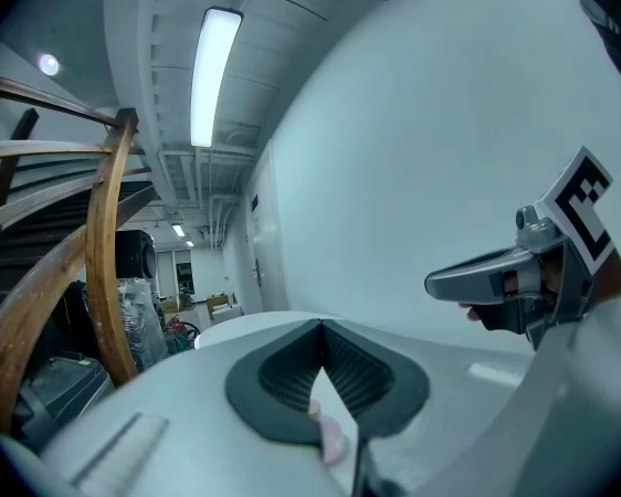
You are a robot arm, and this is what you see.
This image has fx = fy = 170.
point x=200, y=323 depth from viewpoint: 142.8 inches
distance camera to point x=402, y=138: 16.0 inches
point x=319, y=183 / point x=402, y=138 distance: 17.1 inches
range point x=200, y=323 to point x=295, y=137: 179.6 inches
